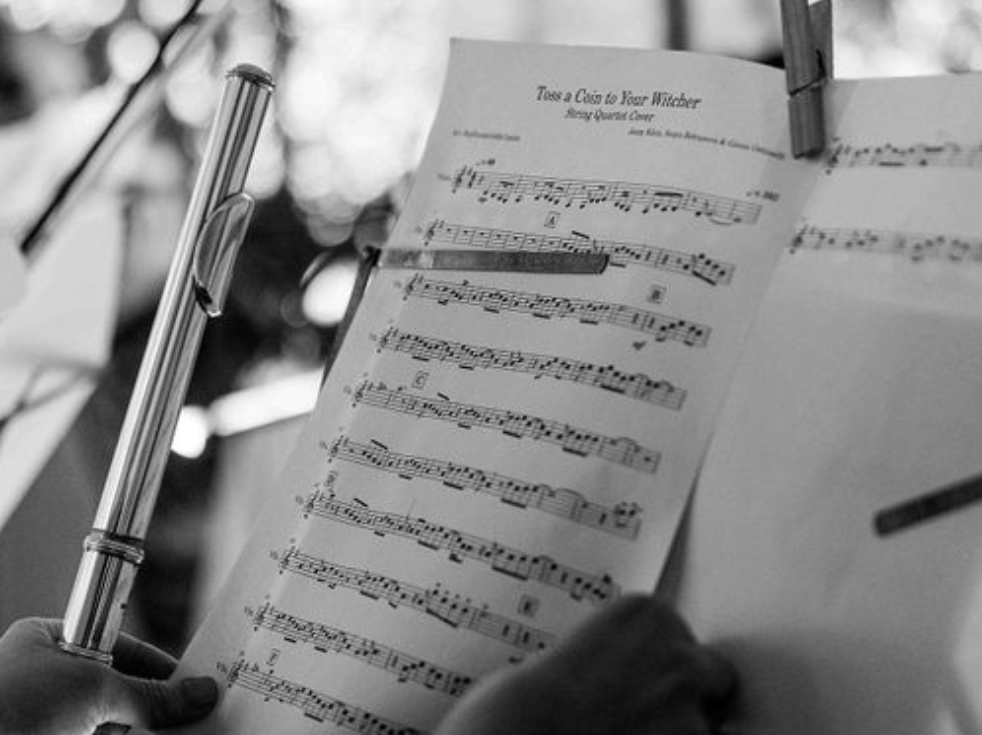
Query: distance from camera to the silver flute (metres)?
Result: 0.943 m
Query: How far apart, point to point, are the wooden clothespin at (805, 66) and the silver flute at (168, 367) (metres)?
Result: 0.293 m
